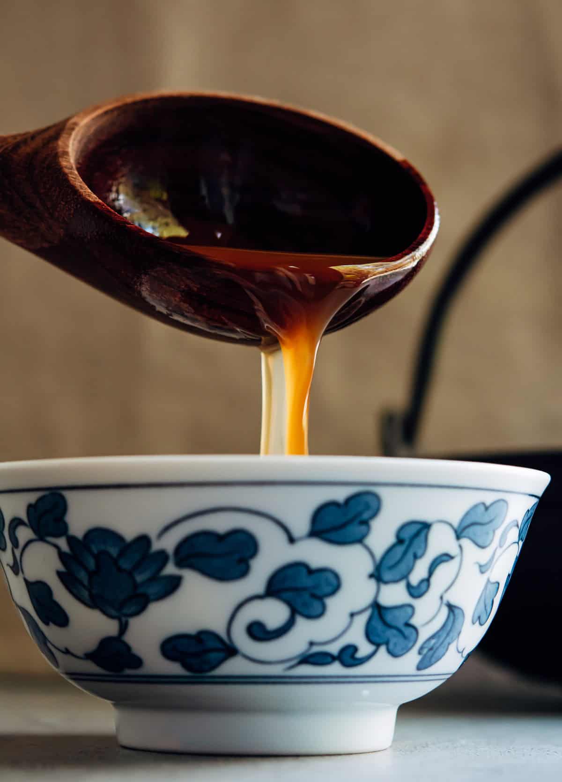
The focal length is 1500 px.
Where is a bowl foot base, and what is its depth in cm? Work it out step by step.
Location: (256, 732)
Opposite edges: (117, 729), (392, 732)
Size in the image = sqrt((392 - 117)^2 + (732 - 729)^2) = 275 px
Physical size ≈ 5.8 cm
Distance from the camera = focal length * physical size / size in the image = 1500 * 5.8 / 275 = 31.6 cm
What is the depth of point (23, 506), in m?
0.321
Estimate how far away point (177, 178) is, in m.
0.399
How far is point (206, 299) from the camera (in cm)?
35.5
